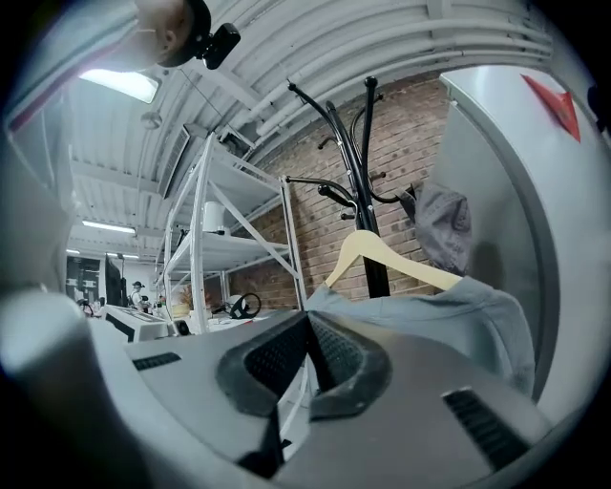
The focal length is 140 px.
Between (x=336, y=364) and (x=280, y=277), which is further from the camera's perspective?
(x=280, y=277)

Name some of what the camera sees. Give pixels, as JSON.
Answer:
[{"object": "hanger", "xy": [382, 255]}]

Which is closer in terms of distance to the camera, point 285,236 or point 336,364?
point 336,364

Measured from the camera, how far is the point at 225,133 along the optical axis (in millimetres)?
1041

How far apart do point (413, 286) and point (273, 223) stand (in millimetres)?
1082

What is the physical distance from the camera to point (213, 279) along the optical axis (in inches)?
60.79

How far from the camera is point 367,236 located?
10.58 inches

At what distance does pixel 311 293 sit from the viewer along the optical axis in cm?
93.9

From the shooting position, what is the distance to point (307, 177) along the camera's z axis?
1062 mm

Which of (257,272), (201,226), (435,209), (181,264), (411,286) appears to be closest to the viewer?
(435,209)

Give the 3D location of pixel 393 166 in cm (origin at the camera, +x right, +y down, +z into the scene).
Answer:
(50.9, -44.7, 72.2)

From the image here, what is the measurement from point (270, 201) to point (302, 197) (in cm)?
26.4

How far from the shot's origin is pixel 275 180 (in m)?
0.98

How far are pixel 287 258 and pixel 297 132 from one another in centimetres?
119.4

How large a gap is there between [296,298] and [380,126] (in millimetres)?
1354

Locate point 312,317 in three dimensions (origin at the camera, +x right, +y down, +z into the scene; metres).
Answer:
(0.004, 0.054, 0.098)

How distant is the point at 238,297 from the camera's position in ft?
3.31

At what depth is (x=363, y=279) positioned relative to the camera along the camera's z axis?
2.551ft
